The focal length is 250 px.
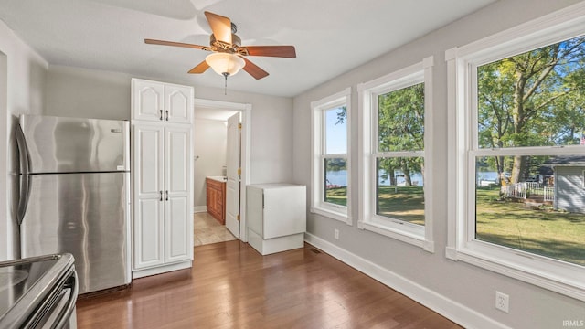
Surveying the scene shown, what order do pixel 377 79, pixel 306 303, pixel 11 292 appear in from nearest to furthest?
pixel 11 292
pixel 306 303
pixel 377 79

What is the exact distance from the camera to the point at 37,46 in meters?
2.38

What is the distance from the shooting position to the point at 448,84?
2.06 meters

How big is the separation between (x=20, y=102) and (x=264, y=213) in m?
2.68

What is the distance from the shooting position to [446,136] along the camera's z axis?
2.11 m

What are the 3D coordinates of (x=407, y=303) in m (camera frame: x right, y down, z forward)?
(1.04, 1.26, 2.26)

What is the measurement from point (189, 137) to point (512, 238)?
3.23 metres

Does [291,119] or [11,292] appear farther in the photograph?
[291,119]

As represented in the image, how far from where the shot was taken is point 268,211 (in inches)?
136

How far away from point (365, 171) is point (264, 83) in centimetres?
184

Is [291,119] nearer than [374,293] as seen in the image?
No

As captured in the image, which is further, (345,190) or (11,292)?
(345,190)

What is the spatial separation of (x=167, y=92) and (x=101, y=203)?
53.7 inches

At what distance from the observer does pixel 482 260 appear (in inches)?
73.2

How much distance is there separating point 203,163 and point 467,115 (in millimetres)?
5750

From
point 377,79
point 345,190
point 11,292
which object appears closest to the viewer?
point 11,292

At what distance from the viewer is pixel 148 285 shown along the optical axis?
8.68 feet

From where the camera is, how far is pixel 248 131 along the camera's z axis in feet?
12.8

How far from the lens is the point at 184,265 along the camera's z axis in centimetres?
304

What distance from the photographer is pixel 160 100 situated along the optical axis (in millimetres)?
2867

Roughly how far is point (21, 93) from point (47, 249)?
1.44m

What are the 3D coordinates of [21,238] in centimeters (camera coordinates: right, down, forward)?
(-234, 64, 217)

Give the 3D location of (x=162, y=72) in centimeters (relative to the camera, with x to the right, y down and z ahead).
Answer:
(-162, -114, 311)
